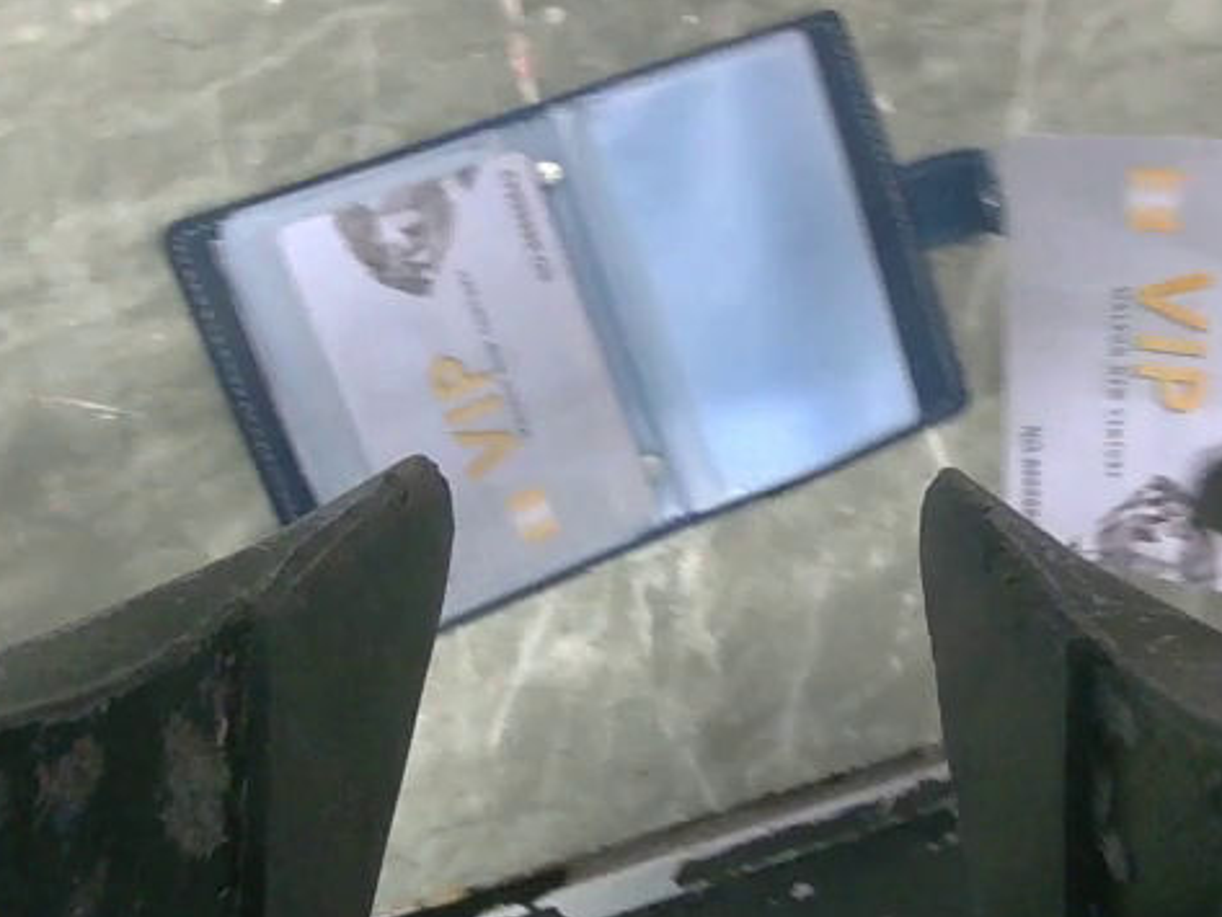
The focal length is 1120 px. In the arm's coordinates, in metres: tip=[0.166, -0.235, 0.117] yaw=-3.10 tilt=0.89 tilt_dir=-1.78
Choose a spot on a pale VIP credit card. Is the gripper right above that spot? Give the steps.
Pale VIP credit card: pixel (1169, 231)
Where the gripper would land: (568, 414)
Offset right in the image ≈ 0.090 m
Offset up in the image ≈ 0.038 m
Image right, in the arm's axes = (cos(yaw), sin(yaw)) = (cos(-3.10), sin(-3.10)) = (-0.999, -0.042)
Image up, in the arm's axes = (-sin(yaw), cos(yaw)) = (0.042, -0.999)
Move = offset right × image right + offset up × image up = 0.090 × (-0.999, -0.042) + 0.038 × (0.042, -0.999) = (-0.088, -0.042) m
Target = tip + move = (0.166, -0.235) + (-0.088, -0.042) = (0.078, -0.277) m
Length of the move = √((-0.088)² + (-0.042)²) = 0.098 m
Lined up (within 0.02 m)? 0.098 ≥ 0.02, so no
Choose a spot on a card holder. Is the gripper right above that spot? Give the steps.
Card holder: pixel (590, 300)
Where the gripper would land: (568, 414)
Offset right in the image ≈ 0.004 m
Offset up in the image ≈ 0.025 m
Image right, in the arm's axes = (cos(yaw), sin(yaw)) = (cos(-3.10), sin(-3.10)) = (-0.999, -0.042)
Image up, in the arm's axes = (-sin(yaw), cos(yaw)) = (0.042, -0.999)
Move = offset right × image right + offset up × image up = 0.004 × (-0.999, -0.042) + 0.025 × (0.042, -0.999) = (-0.003, -0.025) m
Target = tip + move = (0.166, -0.235) + (-0.003, -0.025) = (0.163, -0.260) m
Length of the move = √((-0.003)² + (-0.025)²) = 0.025 m
Lined up (within 0.02 m)? 0.025 ≥ 0.02, so no
